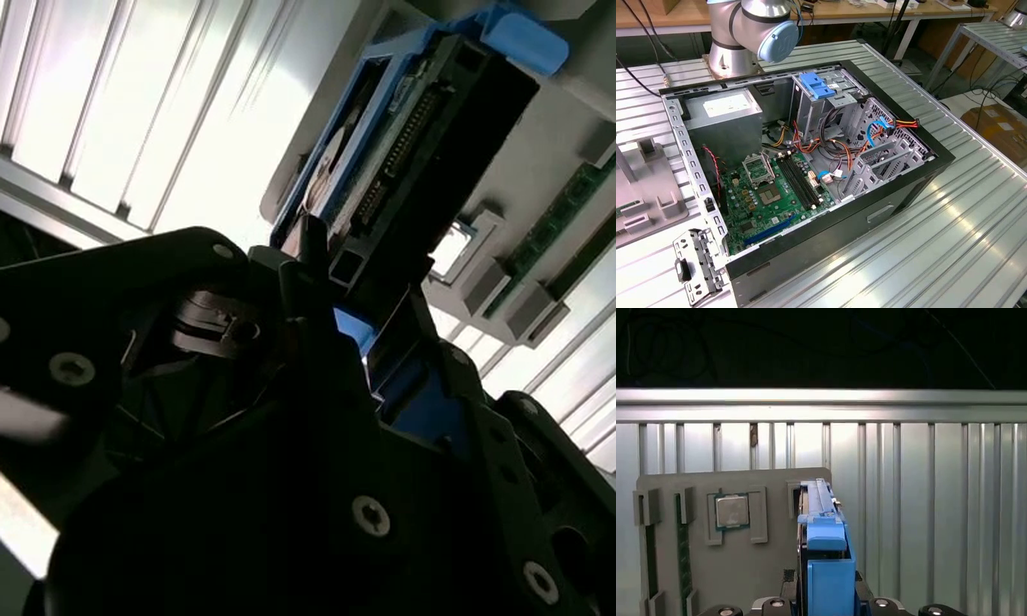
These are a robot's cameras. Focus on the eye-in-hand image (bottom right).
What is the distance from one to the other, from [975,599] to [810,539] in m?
0.316

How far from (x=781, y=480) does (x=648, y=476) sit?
13.8 centimetres

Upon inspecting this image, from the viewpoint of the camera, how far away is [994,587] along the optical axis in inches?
13.65

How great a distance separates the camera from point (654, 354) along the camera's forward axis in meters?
1.067

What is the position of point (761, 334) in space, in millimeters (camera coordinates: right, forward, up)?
(-221, 1100, 473)

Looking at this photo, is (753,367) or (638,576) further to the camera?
(753,367)

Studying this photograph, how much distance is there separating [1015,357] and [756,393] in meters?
1.281

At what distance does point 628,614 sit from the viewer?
0.306m

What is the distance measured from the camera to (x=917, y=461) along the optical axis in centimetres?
33.8

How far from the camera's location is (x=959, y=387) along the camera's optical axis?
1.197 meters

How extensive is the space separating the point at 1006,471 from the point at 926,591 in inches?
6.48

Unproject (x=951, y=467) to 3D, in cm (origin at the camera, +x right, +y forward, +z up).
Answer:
(14.7, 34.2, -0.7)

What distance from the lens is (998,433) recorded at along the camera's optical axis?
1.145 ft

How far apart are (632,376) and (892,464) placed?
1108 millimetres

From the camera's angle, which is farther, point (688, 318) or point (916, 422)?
point (688, 318)

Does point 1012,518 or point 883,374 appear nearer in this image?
point 1012,518

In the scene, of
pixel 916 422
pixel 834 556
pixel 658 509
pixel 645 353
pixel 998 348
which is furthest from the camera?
pixel 998 348

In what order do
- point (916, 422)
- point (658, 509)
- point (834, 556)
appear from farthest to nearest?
point (916, 422) > point (658, 509) > point (834, 556)

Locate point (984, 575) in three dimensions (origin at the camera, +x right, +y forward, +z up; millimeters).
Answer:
(189, 345, -131)

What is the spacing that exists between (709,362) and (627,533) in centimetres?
92.1

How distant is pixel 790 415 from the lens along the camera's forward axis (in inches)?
12.71

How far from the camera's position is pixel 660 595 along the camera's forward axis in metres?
0.293

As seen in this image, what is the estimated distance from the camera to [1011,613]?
1.144 feet
